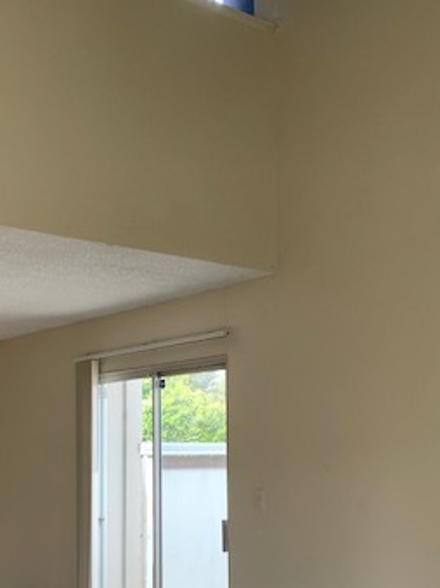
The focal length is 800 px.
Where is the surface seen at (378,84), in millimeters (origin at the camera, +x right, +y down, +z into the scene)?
(758, -996, 4001)

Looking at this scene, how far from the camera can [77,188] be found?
367cm

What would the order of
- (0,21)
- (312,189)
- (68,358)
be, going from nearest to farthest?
(0,21)
(312,189)
(68,358)

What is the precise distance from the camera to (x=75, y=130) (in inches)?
146

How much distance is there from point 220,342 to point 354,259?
40.9 inches

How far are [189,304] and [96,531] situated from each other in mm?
1755

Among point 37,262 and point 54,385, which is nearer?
point 37,262

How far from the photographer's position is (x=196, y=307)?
485cm

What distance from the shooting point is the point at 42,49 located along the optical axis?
12.0 feet

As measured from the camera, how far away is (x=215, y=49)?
430 centimetres

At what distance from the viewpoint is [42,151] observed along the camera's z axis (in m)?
3.59

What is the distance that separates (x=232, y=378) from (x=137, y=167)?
4.39 ft

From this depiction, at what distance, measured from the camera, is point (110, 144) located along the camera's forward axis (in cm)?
381

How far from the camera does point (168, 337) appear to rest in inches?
197

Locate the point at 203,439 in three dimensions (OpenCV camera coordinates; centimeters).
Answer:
(-10, 89, 482)

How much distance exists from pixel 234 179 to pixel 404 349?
1.30 m

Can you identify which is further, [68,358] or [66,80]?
[68,358]

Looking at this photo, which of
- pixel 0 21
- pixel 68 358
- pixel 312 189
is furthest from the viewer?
pixel 68 358

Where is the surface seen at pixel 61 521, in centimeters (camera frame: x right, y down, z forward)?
(-119, 170, 582)

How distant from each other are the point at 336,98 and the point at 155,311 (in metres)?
1.78

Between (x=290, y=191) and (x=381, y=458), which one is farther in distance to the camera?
(x=290, y=191)

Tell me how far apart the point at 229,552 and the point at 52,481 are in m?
2.07

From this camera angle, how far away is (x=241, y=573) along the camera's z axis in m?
4.28
